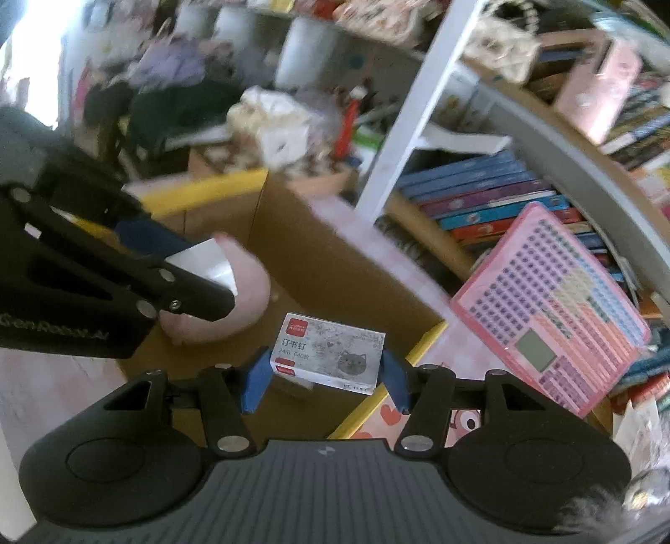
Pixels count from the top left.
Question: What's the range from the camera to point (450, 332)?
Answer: 41.7 cm

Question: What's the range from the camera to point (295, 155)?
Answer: 48.7 cm

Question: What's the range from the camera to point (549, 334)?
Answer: 37.6 cm

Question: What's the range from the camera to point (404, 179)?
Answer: 56.0 cm

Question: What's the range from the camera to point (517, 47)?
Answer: 27.9 cm

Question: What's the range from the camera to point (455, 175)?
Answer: 49.1 cm

